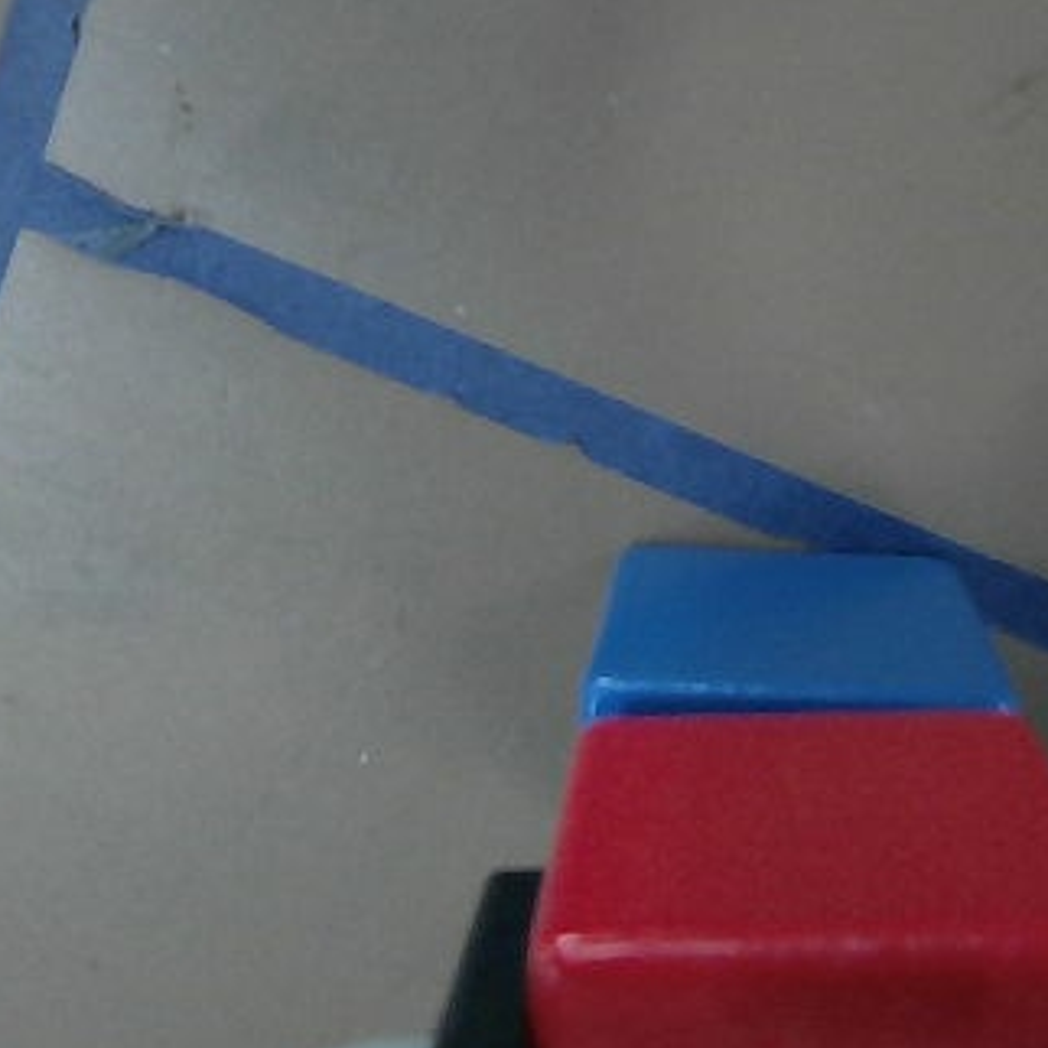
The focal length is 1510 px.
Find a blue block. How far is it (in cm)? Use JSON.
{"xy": [707, 629], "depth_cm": 18.4}
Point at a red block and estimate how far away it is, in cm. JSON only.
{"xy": [844, 948], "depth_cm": 12.4}
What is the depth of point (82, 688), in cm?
22.1
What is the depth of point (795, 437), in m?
0.211
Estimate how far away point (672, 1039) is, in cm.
12.3
